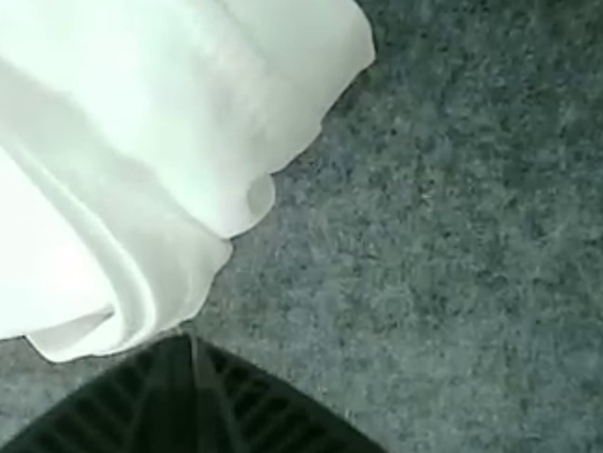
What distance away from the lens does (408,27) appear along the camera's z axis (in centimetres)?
19.0

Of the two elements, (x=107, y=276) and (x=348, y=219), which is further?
(x=348, y=219)

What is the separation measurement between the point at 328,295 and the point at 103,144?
0.245ft

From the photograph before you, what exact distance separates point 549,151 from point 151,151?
3.79 inches

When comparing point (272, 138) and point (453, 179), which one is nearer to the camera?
point (272, 138)

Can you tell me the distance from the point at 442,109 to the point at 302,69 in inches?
1.92

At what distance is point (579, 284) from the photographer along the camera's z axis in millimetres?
210

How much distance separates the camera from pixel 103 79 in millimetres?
153

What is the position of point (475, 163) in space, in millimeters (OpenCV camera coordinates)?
(41, -15, 200)

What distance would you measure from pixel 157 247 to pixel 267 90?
36mm

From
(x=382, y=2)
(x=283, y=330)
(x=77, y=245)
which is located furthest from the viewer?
(x=283, y=330)

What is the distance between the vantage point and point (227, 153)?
0.518 ft

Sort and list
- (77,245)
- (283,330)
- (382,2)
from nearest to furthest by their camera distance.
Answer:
(77,245) < (382,2) < (283,330)

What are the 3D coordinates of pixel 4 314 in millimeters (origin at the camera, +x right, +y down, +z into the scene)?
(-60, 18, 167)

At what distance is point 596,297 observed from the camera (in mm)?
212

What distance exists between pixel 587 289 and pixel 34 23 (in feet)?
0.468

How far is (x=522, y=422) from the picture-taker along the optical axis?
0.722 feet

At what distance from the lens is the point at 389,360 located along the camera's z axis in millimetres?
212

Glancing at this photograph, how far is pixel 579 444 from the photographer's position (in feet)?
0.732

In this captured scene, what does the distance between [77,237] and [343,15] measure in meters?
0.064

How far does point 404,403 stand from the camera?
0.216 m

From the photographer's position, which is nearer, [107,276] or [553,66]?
[107,276]

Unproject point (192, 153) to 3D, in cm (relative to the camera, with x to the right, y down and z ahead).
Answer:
(-2.1, -1.4, 15.8)
